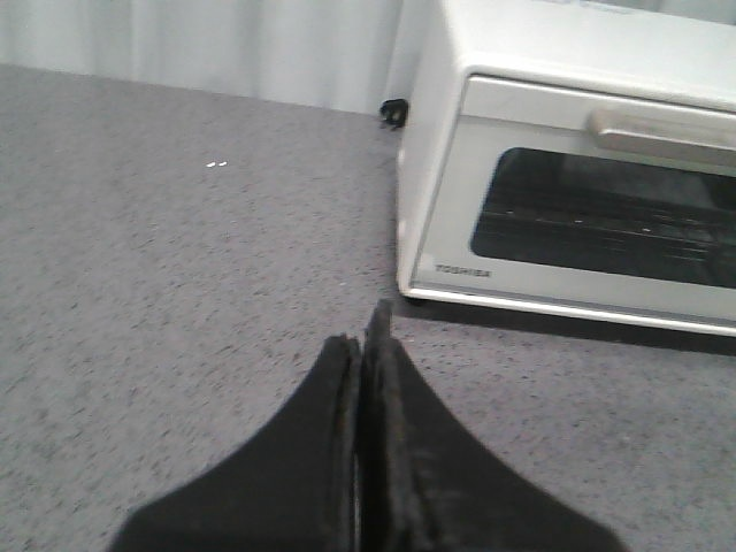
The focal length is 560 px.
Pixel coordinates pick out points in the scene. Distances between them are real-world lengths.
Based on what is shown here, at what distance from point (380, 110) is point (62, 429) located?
20.21 inches

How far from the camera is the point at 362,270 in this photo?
480 millimetres

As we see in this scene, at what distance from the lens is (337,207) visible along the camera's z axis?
552mm

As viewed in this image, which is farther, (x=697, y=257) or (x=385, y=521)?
(x=697, y=257)

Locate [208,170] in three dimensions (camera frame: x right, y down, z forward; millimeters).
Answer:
(-163, -81, 574)

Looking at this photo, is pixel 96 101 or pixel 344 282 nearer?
pixel 344 282

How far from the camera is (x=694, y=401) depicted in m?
0.408

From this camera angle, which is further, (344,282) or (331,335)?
(344,282)

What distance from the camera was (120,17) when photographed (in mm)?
659

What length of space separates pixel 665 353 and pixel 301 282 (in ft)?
0.958

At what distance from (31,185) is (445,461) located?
548 mm

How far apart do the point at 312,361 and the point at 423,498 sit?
33.5cm

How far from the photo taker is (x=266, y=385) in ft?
1.216

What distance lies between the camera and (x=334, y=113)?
0.727m

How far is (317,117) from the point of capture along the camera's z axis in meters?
0.708

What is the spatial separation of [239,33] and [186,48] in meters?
0.068

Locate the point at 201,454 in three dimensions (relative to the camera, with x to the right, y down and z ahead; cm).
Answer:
(-9.6, 11.7, 32.6)

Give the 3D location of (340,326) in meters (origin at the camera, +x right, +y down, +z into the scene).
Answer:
(-0.021, 0.057, 0.423)

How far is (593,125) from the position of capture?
31.8 cm

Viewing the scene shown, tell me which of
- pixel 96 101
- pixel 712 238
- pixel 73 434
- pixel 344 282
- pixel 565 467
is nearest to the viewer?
pixel 73 434

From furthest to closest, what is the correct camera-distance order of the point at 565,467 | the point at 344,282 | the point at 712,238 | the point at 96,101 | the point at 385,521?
the point at 96,101 > the point at 344,282 > the point at 712,238 > the point at 565,467 > the point at 385,521

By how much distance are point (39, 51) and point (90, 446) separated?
0.558m

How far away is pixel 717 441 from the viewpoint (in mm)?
381
